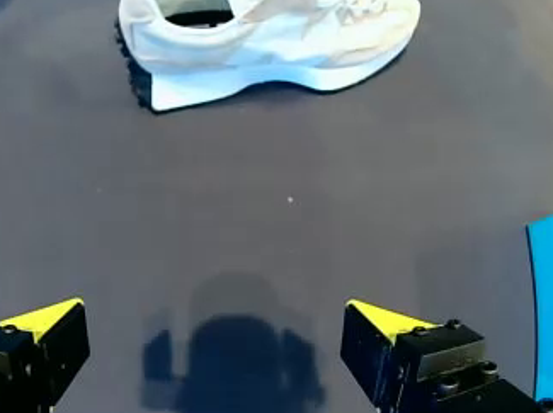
> How far apart are the shoe at 269,31 and point 438,77 in real space, point to point?
20.7 cm
> What distance is point 383,260 from the camera at?
28.4 cm
> What distance is point 368,332 from the camera at?
10.6 cm
> How far is the shoe at 269,31 from me, looking through this camera?
23.9 cm
> Give me the depth of point 111,362.
24.1 cm
> Depth check: which is nearer the camera, point 48,262 or point 285,113?
Point 48,262
